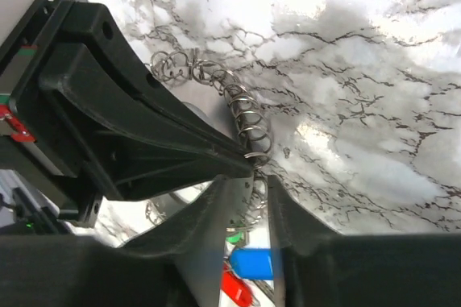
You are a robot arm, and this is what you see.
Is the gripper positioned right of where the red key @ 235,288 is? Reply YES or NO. YES
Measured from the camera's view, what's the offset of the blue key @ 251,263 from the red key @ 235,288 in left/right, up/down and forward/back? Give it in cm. 1.3 to the right / 2.5 up / 1.5 back
